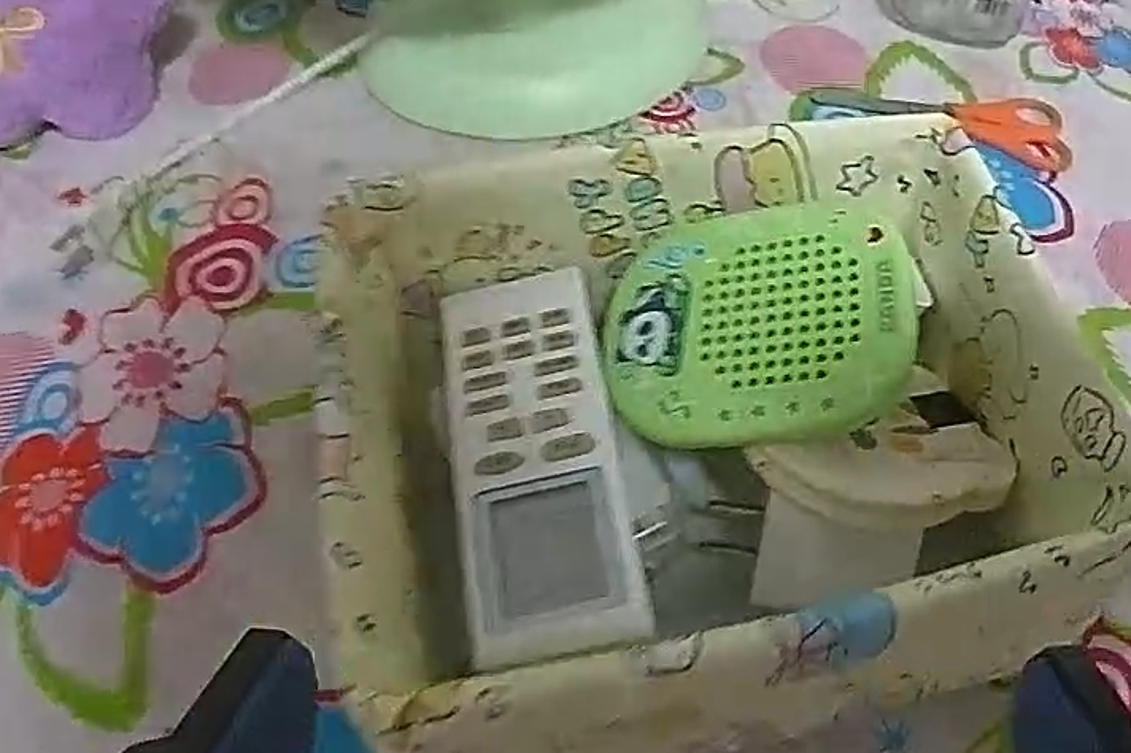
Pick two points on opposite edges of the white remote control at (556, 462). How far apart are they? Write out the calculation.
True size: about 4.4 cm
Opposite edges: (455, 482), (617, 451)
Size in pixels = sqrt((617 - 455)^2 + (482 - 451)^2) = 165 px
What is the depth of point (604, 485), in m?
0.248
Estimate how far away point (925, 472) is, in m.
0.262
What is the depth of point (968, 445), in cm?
27.6
